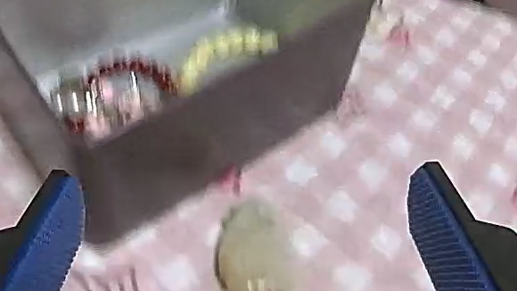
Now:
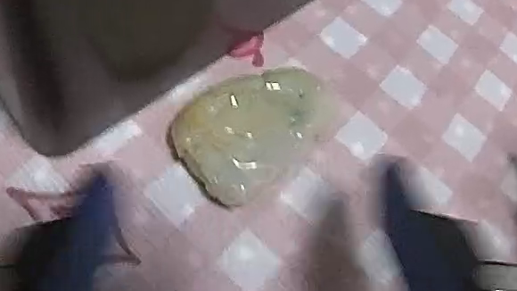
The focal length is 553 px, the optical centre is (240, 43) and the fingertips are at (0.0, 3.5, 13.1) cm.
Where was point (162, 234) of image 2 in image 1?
out of view
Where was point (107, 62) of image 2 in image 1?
[134, 191]
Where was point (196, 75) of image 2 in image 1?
[192, 197]
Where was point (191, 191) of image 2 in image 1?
[187, 272]
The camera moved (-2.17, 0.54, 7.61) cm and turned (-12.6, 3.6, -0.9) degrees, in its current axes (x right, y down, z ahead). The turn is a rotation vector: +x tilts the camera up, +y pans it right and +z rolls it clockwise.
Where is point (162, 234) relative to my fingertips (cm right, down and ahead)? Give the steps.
Same point in image 1: out of view, so can't triangulate
Estimated depth ≈ 12.5 cm
Right of the camera ≈ -1.8 cm
Down from the camera ≈ 4.5 cm
Offset = (right, down, depth) − fingertips = (-1.8, 4.5, 12.5) − (0.0, 3.5, 13.1) = (-1.8, 1.0, -0.6) cm
Between the fingers? yes
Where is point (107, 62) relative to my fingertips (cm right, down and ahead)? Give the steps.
Same point in image 1: (134, 191)
Lens distortion: small
Corrected for the turn = (134, 191) rotated by (12.6, -3.6, 0.9) degrees = (100, 65)
Shift in x = 100 − 107 = -7 px, too small to triangulate
Estimated depth ≈ 11.5 cm
Right of the camera = (x − centre x) × depth ÷ focal length = (107 − 240) × 11.5 ÷ 553 = -2.8 cm
Down from the camera = (y − centre y) × depth ÷ focal length = (62 − 43) × 11.5 ÷ 553 = 0.4 cm
Offset = (right, down, depth) − fingertips = (-2.8, 0.4, 11.5) − (0.0, 3.5, 13.1) = (-2.8, -3.1, -1.6) cm
Between the fingers? no
